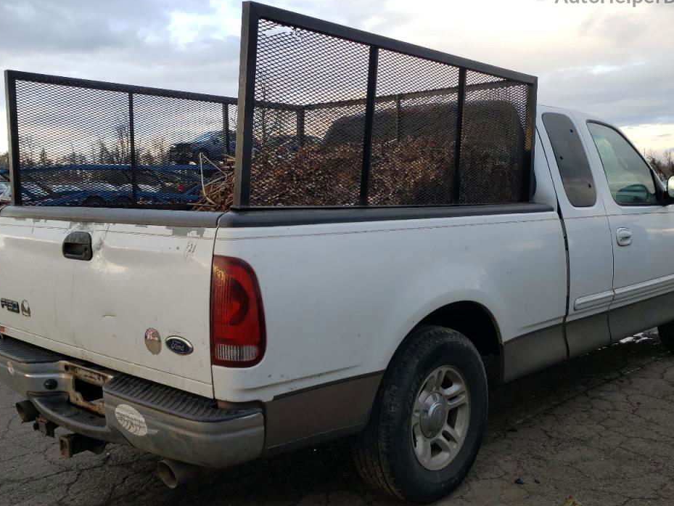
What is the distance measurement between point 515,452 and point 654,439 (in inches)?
35.3

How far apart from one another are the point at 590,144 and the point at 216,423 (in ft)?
11.5

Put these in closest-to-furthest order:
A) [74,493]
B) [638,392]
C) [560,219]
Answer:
[74,493], [560,219], [638,392]

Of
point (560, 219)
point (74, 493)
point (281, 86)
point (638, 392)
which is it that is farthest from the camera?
point (638, 392)

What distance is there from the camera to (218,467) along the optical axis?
9.04 feet

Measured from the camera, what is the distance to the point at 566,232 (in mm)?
4423

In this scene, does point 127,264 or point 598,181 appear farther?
point 598,181

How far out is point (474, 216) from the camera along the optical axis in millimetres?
3747

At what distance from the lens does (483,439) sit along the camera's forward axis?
13.3 feet

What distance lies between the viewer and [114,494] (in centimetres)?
371

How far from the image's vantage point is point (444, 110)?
3844 millimetres

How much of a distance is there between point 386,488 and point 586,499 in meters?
1.06

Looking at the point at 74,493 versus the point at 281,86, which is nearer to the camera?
the point at 281,86

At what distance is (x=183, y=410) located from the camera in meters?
2.75

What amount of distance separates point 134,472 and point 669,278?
13.6ft

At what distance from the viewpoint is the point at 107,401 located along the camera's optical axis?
2.99 m

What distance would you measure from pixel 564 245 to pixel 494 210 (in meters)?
0.71

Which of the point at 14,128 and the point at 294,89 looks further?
the point at 14,128

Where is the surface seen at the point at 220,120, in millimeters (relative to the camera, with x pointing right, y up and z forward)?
(-872, 994, 5464)

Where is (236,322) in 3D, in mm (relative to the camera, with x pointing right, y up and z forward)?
(-374, -258, 2665)

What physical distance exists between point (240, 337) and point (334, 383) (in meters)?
0.52

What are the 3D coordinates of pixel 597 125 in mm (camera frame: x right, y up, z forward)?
(1858, 908, 5237)

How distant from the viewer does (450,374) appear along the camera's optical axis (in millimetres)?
3610
